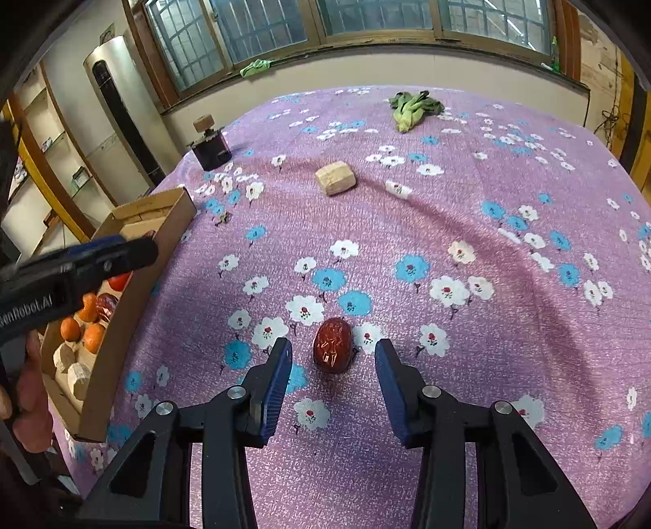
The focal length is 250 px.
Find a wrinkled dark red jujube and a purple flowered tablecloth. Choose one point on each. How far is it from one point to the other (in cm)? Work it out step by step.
Wrinkled dark red jujube: pixel (333, 345), depth ≈ 13.1 cm
Purple flowered tablecloth: pixel (509, 338), depth ≈ 12.3 cm
Offset in the image plane ≈ 10.8 cm
Depth offset = 13.1 - 12.3 = 0.8 cm
Distance = √(offset in the image plane² + depth offset²) = √(10.8² + 0.8²) = 10.8 cm
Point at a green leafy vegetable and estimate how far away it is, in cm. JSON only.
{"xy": [413, 105], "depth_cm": 29.7}
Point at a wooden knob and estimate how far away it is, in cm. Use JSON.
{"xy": [203, 123], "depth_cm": 30.1}
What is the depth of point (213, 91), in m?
1.160
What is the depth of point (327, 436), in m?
0.116
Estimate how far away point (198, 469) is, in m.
0.109
